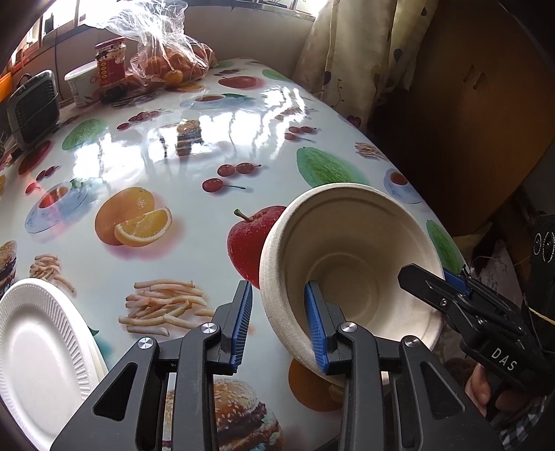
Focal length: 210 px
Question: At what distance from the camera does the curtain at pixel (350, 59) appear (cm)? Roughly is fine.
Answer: 40 centimetres.

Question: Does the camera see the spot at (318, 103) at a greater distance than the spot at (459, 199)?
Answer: Nope.

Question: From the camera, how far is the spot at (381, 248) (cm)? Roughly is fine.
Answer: 15 centimetres.

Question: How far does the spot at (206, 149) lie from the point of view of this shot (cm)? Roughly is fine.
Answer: 23 centimetres.

